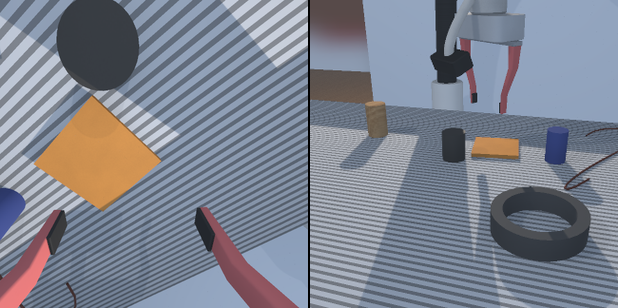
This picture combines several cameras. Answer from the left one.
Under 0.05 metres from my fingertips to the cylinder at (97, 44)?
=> No.
